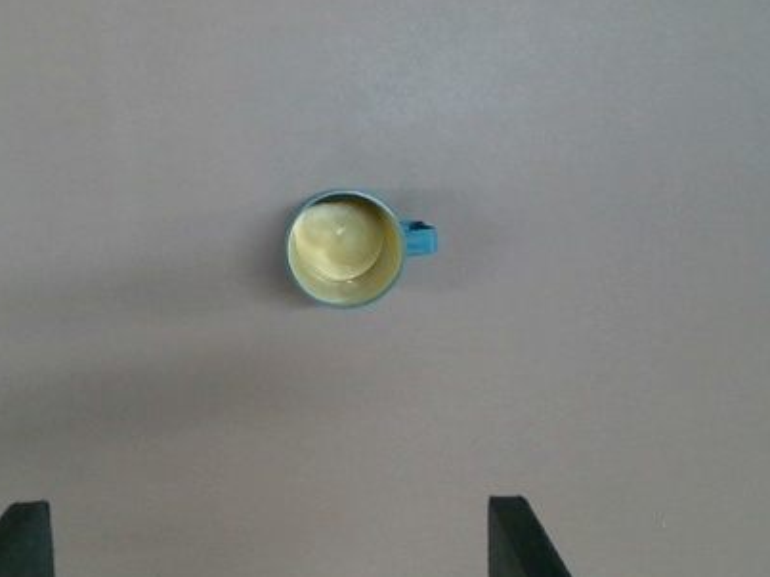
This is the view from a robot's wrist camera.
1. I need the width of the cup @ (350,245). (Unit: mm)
Around 97 millimetres.
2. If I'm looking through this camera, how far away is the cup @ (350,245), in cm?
Around 60 centimetres.
